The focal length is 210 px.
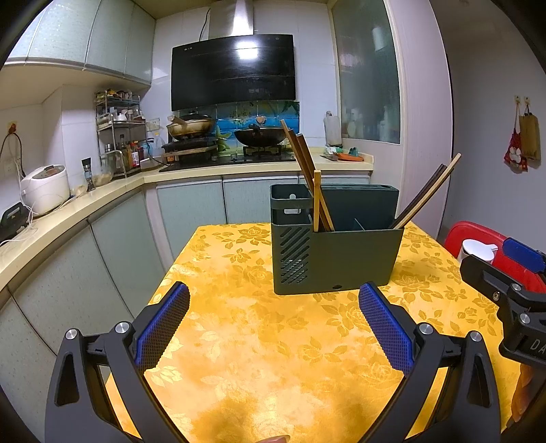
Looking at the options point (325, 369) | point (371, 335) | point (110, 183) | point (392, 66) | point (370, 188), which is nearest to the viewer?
point (325, 369)

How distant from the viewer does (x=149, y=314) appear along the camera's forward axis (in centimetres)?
7.5

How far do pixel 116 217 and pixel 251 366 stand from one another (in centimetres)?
84.0

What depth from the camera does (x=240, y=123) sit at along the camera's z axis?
1342 mm

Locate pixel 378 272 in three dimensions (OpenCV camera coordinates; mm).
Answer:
(176, 77, 313)

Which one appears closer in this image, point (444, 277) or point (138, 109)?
point (444, 277)

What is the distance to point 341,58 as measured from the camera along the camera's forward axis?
106.6cm

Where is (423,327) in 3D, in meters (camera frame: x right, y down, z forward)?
(0.061, 0.041, 0.062)

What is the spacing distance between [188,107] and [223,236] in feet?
3.669

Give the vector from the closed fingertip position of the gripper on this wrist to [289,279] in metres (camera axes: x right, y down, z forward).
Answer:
(0.027, 0.047, 0.186)

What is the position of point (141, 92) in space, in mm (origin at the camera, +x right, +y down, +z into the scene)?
(-1004, -1025, 1134)

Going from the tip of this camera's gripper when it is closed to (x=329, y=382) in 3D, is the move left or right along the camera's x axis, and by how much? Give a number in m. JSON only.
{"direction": "right", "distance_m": 0.065}

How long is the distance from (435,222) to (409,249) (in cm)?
61.0

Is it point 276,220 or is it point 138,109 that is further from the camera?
point 138,109

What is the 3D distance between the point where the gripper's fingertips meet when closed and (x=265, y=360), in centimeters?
15.6

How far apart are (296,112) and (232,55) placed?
0.612 meters

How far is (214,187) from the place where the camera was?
3.185ft

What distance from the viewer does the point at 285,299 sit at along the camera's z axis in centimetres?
32.1

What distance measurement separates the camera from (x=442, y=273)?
1.071 ft

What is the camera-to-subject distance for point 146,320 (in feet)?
0.230

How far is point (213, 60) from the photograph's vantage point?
1.024m

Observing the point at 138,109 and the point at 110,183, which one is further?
the point at 138,109

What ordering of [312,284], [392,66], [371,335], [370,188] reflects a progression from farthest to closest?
[392,66] > [312,284] > [370,188] > [371,335]

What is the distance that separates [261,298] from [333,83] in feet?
5.081

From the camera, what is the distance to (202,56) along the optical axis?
0.997m

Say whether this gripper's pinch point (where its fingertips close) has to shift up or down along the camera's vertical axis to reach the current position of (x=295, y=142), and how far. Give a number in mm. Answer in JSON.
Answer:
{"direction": "up", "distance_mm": 129}

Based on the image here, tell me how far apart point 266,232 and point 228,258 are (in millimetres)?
136
